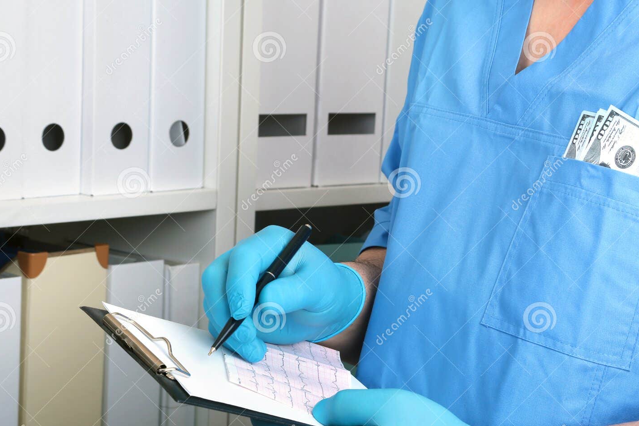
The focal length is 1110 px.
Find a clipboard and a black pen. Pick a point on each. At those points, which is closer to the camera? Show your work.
Clipboard: at (180, 369), depth ≈ 85.1 cm
Black pen: at (267, 279), depth ≈ 96.1 cm
Comparison: 85.1 < 96.1
Answer: clipboard
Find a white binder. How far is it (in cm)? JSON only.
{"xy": [131, 379], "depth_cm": 122.7}
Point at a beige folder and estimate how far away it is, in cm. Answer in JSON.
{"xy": [59, 361], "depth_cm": 115.6}
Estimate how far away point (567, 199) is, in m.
0.94
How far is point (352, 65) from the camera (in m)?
1.33
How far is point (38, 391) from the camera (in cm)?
114.0
